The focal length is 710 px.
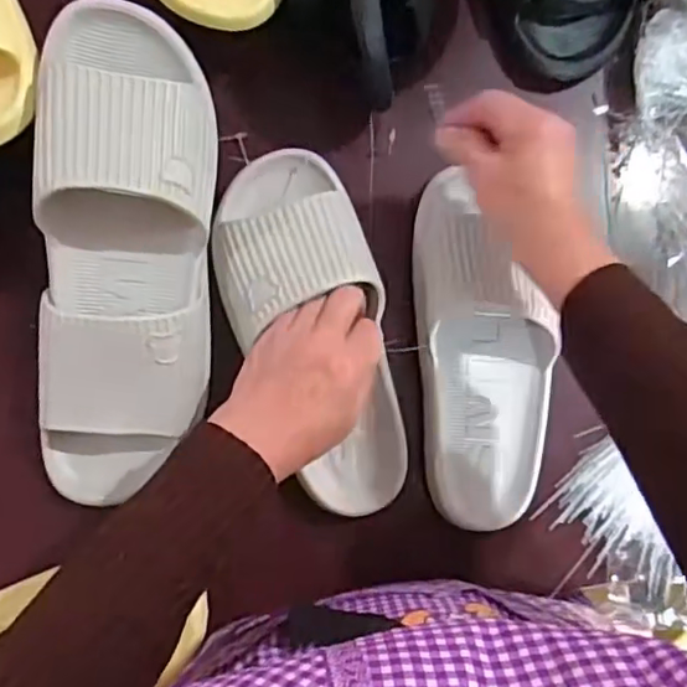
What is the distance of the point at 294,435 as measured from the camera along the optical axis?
416 millimetres

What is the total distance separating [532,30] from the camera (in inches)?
21.24

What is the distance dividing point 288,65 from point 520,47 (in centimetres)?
18.0

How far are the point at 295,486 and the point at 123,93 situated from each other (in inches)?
10.82

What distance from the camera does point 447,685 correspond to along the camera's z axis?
0.780ft

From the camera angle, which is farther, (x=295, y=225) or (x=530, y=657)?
(x=295, y=225)

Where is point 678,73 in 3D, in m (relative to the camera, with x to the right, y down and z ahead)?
(0.252, -0.202, 0.535)

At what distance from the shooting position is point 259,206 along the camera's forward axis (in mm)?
506

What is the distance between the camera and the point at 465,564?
51.0 cm

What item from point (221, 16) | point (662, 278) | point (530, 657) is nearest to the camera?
point (530, 657)

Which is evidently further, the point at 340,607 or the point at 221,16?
the point at 221,16

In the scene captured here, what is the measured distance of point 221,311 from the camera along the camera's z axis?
1.656 feet

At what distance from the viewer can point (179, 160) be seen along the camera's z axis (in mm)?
439

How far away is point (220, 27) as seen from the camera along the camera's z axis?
483 millimetres

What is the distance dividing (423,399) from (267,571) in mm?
159

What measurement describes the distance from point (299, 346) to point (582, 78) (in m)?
0.325

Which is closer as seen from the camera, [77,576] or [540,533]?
[77,576]

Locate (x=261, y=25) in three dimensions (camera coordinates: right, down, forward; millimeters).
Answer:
(-56, -217, 487)

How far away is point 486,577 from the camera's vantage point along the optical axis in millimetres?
513

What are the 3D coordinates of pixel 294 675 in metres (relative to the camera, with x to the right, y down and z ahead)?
(-0.017, 0.114, 0.244)

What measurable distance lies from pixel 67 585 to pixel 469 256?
1.050ft

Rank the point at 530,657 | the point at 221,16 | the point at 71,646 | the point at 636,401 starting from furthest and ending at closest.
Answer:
the point at 221,16
the point at 636,401
the point at 71,646
the point at 530,657

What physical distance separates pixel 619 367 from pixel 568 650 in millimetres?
168
